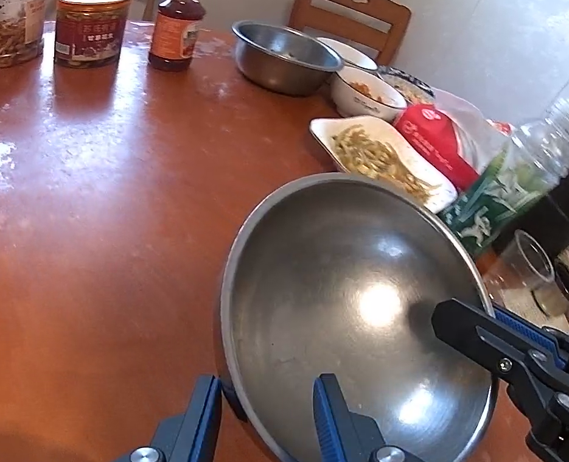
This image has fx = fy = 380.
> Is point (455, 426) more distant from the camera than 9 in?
no
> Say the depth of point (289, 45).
21.5 in
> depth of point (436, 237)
6.0 in
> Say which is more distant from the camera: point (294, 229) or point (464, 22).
point (464, 22)
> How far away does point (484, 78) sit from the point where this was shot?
35.2 in
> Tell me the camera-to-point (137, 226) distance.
10.8 in
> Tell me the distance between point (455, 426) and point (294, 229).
3.9 in
